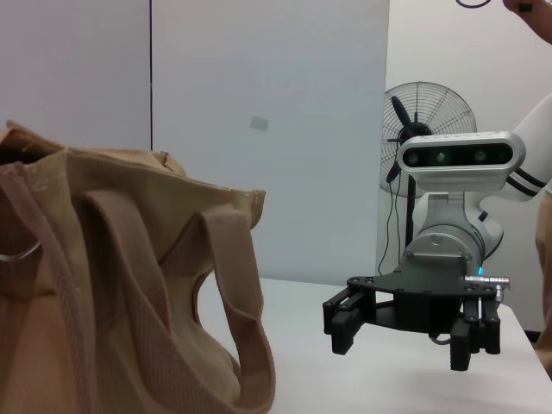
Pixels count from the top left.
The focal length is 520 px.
Depth of the surface at (303, 279) from the viewer? Roughly is fine. Reply in plain English.

Looking through the camera, the surface at (303, 279) is about 93 centimetres away.

Depth of the surface at (161, 43) from the viewer? Roughly is fine. Reply in plain English.

Looking through the camera, the surface at (161, 43) is about 92 centimetres away.

Depth of the surface at (265, 90) from the viewer? Roughly is fine. Reply in plain English.

Looking through the camera, the surface at (265, 90) is about 89 centimetres away.

